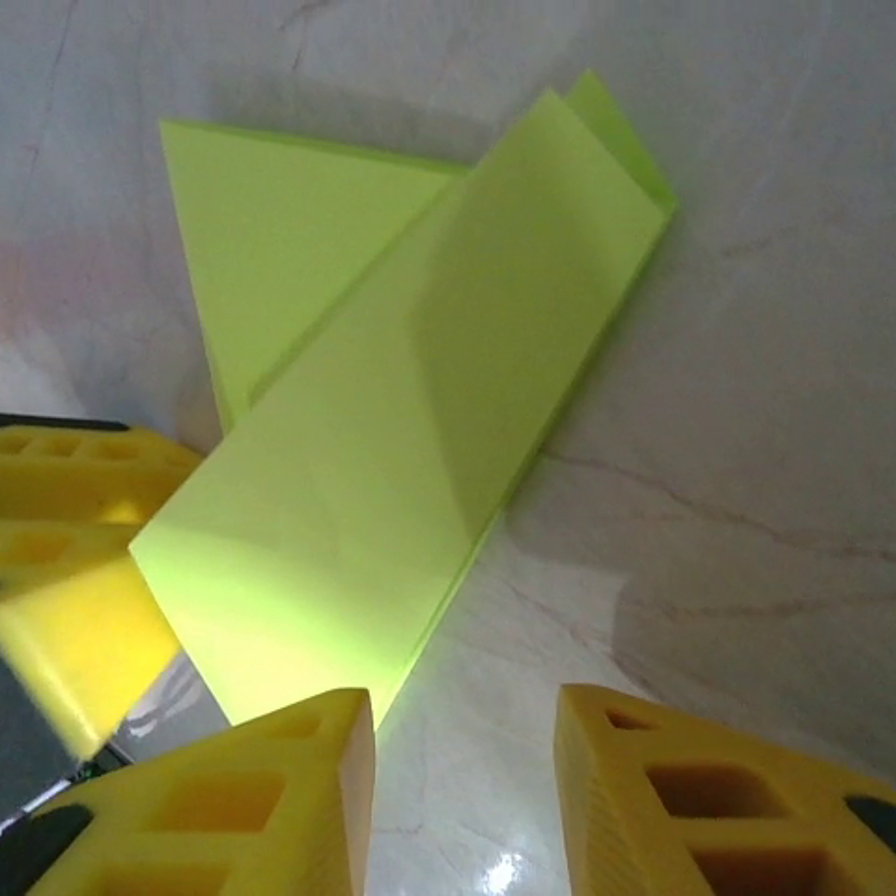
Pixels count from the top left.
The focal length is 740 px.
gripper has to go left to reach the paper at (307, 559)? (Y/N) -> Y
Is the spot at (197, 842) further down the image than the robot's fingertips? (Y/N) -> Y
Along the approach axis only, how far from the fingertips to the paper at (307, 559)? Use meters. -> 0.016
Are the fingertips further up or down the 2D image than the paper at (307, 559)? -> down
